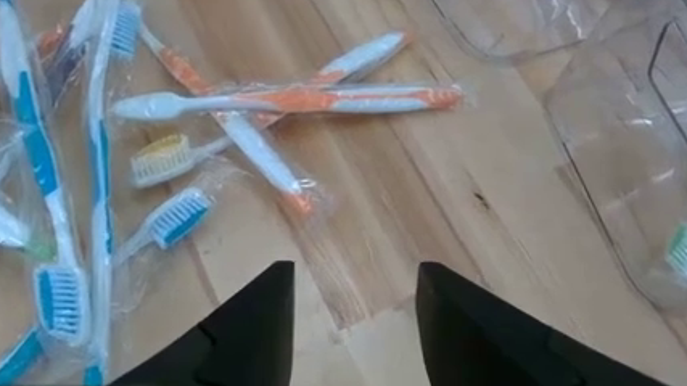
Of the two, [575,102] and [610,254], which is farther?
[575,102]

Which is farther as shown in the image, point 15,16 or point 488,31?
point 488,31

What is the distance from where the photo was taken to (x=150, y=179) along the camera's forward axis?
229mm

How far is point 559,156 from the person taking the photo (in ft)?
1.002

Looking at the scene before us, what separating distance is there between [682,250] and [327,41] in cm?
21.5

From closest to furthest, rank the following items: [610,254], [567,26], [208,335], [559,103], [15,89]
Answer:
[208,335] < [15,89] < [610,254] < [559,103] < [567,26]

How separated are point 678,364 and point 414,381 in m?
0.136

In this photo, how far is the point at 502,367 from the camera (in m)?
0.070

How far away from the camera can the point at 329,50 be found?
301 millimetres

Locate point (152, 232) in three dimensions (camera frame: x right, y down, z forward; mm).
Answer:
(-84, 17, 222)

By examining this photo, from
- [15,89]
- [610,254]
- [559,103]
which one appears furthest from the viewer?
[559,103]

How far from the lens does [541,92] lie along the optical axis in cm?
32.4

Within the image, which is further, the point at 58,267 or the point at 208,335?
the point at 58,267

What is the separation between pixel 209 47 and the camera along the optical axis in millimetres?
282

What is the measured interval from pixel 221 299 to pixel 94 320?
0.172ft

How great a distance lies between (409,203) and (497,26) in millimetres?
147

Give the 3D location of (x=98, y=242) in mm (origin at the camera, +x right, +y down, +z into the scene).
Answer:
(-100, 20, 205)

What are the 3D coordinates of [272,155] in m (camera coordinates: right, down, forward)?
(-0.034, -0.018, 0.249)

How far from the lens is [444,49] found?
322 millimetres

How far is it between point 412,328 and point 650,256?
140 millimetres

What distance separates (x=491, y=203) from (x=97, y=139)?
19.6cm

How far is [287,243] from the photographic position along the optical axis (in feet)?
0.800

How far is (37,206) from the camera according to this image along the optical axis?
0.675ft
